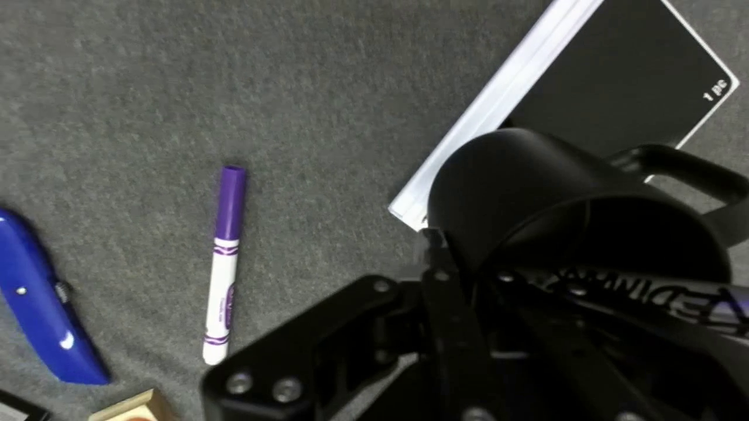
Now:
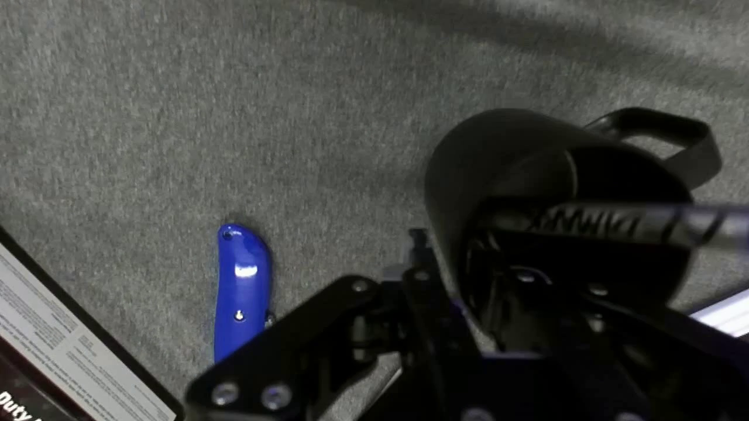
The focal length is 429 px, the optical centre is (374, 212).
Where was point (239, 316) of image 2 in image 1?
[21, 290]
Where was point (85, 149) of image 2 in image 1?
out of view
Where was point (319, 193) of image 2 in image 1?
[41, 144]
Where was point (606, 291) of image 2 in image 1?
on the gripper
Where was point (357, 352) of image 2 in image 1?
on the gripper
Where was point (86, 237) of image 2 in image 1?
out of view
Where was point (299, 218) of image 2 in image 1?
[38, 176]
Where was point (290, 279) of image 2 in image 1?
[65, 241]
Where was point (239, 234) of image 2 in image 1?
out of view
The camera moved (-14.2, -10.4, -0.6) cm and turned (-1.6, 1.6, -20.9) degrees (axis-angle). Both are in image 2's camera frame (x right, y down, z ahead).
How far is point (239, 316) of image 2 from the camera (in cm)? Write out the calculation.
In image 1: (21, 290)
Lens distortion: small
Corrected for the turn = (21, 290) rotated by (1.6, -1.6, 20.9) degrees = (-2, 144)
Shift in x = -2 − 239 = -241 px
Pixels from centre = -2 − 374 = -376 px
Depth = (focal length × move right − pixels from centre × move ahead) ÷ shift = (429 × (-14.2) − (-376) × (-0.6)) ÷ (-241) = (-6091.8 − 225.6) ÷ (-241) = -6317.4 ÷ (-241) = 26.2 cm
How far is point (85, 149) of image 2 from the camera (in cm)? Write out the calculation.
In image 1: out of view, so can't triangulate
Estimated depth ≈ 24.4 cm
